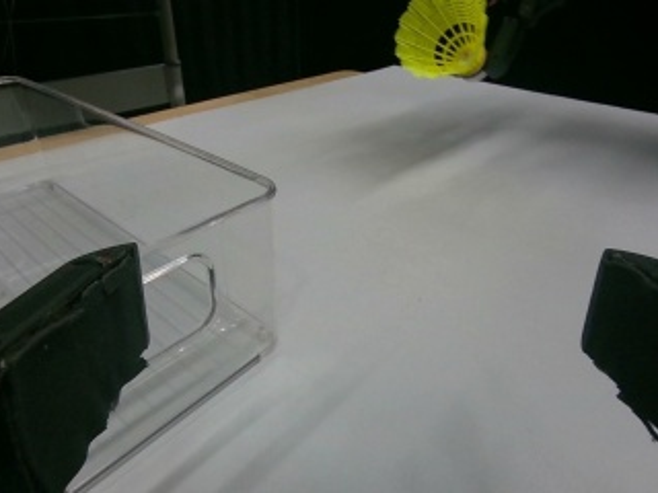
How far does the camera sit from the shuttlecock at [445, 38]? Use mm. 309 mm.
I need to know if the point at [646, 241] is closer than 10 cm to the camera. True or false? False.
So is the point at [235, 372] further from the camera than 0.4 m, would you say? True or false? False.
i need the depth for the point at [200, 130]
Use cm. 43.7 cm.
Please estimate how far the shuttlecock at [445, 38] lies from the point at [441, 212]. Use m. 0.121 m.
